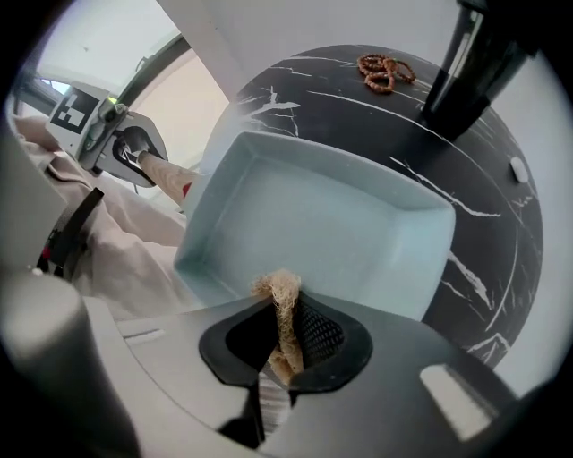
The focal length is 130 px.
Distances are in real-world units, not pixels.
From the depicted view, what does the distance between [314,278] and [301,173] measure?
0.322ft

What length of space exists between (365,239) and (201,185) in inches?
6.31

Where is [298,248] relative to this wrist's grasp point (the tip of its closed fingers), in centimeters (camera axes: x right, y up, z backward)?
(1.7, 3.4, -1.1)

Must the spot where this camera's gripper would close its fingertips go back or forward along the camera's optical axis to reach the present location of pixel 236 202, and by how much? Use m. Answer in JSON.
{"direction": "forward", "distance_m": 0.033}

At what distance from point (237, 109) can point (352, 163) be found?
22.5cm

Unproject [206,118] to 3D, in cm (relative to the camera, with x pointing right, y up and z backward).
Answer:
(-54.8, 72.8, -69.1)

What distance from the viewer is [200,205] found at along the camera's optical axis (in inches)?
4.72

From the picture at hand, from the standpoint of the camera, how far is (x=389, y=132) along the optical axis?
4.61 inches

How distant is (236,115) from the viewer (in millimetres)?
180

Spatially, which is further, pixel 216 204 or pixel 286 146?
pixel 216 204

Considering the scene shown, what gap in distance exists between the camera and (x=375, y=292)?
0.093m

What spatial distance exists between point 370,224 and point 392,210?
0.98 inches

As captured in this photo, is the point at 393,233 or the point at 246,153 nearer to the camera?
the point at 393,233

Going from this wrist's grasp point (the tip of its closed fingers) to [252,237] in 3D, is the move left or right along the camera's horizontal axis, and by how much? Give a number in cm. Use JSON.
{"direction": "left", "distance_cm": 2.7}

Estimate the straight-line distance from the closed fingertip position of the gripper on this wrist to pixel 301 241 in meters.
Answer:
0.045

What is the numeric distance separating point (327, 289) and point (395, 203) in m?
0.094

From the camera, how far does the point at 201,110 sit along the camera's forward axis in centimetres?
62.6

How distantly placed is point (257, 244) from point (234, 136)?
0.533ft

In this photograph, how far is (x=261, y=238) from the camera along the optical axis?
0.127 meters

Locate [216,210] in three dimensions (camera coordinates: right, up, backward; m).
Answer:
(-0.077, 0.017, -0.137)

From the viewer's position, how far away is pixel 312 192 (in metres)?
0.123

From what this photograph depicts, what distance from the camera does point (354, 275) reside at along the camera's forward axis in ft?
0.336

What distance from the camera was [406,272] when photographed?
0.082 metres

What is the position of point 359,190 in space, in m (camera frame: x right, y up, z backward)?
(0.065, 0.032, -0.112)
